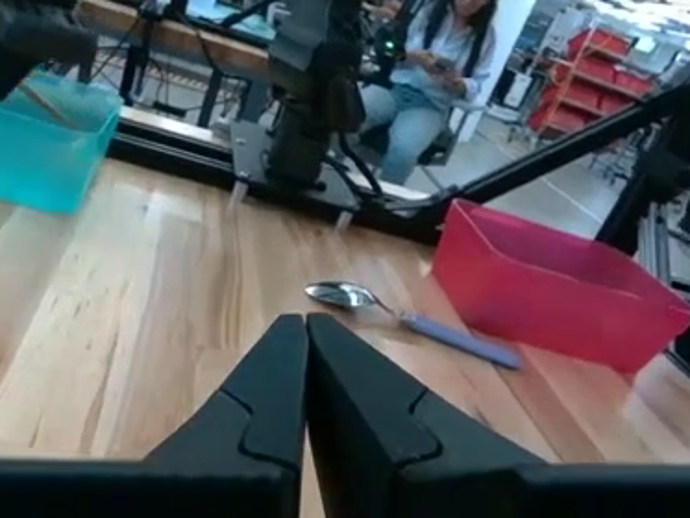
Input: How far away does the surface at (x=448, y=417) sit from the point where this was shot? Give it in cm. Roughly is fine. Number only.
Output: 7
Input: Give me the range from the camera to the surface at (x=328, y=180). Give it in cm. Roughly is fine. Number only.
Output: 62
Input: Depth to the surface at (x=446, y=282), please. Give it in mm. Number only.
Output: 551
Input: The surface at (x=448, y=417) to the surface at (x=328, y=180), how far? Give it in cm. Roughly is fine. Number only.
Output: 56
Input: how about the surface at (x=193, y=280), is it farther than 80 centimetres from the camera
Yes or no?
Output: No.
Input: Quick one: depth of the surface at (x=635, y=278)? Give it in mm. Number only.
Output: 589
